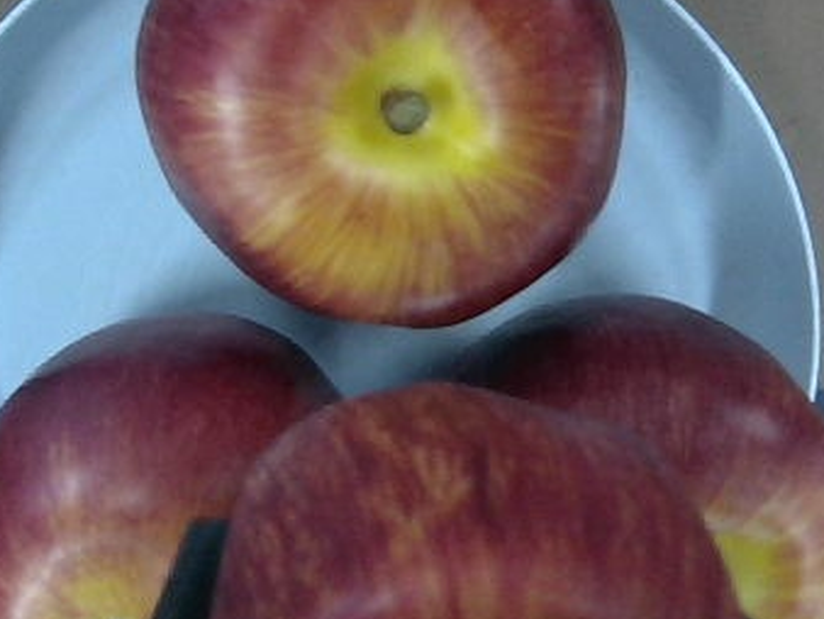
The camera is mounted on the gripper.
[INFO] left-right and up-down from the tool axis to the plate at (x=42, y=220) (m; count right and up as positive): -0.072, 0.041
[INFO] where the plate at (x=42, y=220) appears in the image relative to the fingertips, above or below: above
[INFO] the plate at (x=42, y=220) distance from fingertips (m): 0.109
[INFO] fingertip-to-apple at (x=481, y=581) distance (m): 0.056
